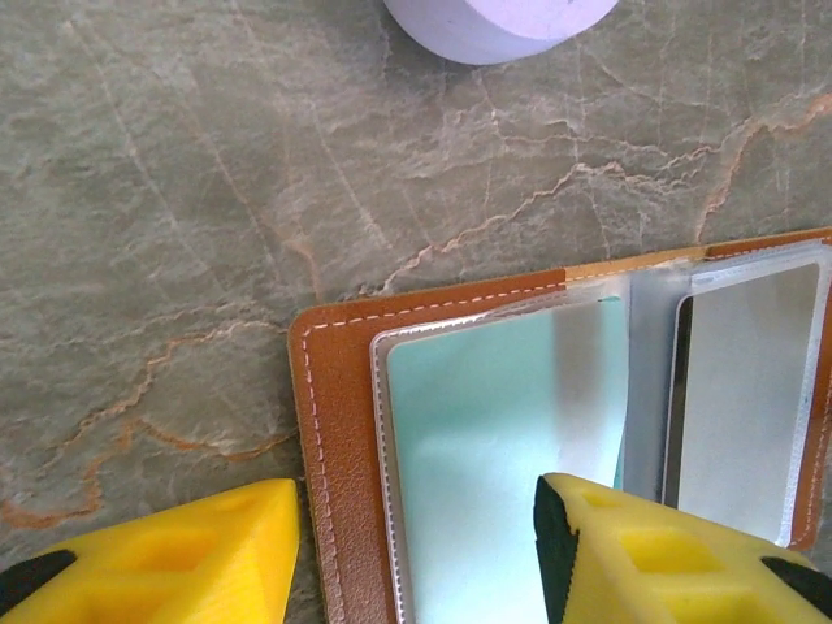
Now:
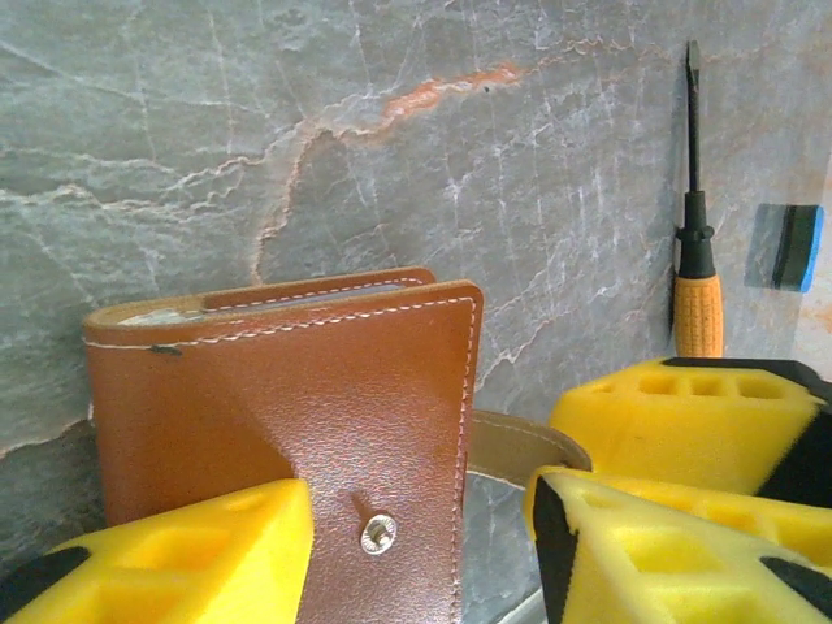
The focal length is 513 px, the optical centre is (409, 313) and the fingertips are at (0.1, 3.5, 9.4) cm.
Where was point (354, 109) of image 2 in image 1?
[787, 107]
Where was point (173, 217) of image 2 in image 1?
[660, 190]
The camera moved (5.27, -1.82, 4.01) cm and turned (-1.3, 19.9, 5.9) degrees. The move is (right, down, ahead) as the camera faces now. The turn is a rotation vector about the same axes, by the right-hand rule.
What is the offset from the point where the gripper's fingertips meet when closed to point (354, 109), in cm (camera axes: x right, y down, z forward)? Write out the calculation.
Match in image 1: (787, 107)
Lens distortion: small
Corrected for the turn = (787, 107) rotated by (1.3, -19.9, -5.9) degrees = (544, 103)
Shift in x = 544 - 354 = 190 px
Pixels from centre = 544 - 409 = 135 px
Depth = (focal length * move right - pixels from centre * move ahead) / shift = (513 * 5.27 - 135 * 4.01) / 190 = (2703.51 - 541.35) / 190 = 2162.16 / 190 = 11.4 cm
Right of the camera = (x - centre x) * depth / focal length = (354 - 409) * 11.4 / 513 = -1.2 cm
Down from the camera = (y - centre y) * depth / focal length = (109 - 313) * 11.4 / 513 = -4.5 cm
From the fingertips = (right, down, depth) - fingertips = (-1.2, -4.5, 11.4) - (0.1, 3.5, 9.4) = (-1.3, -8.0, 2.0) cm
Between the fingers? no
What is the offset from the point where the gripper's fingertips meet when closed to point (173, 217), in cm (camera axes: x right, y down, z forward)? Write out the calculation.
Match in image 1: (660, 190)
Lens distortion: small
Corrected for the turn = (660, 190) rotated by (1.3, -19.9, -5.9) degrees = (453, 175)
Shift in x = 453 - 173 = 280 px
Pixels from centre = 453 - 409 = 44 px
Depth = (focal length * move right - pixels from centre * move ahead) / shift = (513 * 5.27 - 44 * 4.01) / 280 = (2703.51 - 176.44) / 280 = 2527.07 / 280 = 9.0 cm
Right of the camera = (x - centre x) * depth / focal length = (173 - 409) * 9.0 / 513 = -4.1 cm
Down from the camera = (y - centre y) * depth / focal length = (217 - 313) * 9.0 / 513 = -1.7 cm
From the fingertips = (right, down, depth) - fingertips = (-4.1, -1.7, 9.0) - (0.1, 3.5, 9.4) = (-4.2, -5.2, -0.4) cm
Between the fingers? no
